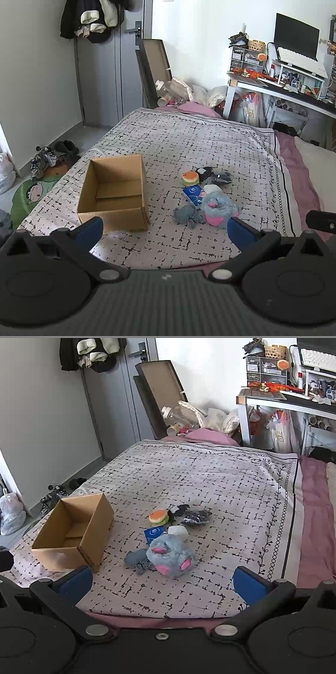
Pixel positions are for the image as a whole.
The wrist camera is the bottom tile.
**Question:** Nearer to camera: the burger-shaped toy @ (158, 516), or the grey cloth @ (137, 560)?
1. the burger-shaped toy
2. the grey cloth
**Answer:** 2. the grey cloth

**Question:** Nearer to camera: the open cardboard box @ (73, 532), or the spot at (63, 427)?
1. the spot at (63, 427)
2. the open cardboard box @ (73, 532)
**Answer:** 2. the open cardboard box @ (73, 532)

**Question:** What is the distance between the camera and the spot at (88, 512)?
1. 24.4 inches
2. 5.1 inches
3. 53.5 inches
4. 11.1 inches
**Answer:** 1. 24.4 inches

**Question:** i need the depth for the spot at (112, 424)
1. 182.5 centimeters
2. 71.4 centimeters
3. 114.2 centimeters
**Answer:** 1. 182.5 centimeters

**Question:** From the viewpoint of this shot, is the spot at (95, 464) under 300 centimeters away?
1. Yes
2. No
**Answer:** 1. Yes

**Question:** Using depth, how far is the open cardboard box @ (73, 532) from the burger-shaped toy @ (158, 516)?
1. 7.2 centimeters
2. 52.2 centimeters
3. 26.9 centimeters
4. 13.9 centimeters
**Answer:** 3. 26.9 centimeters

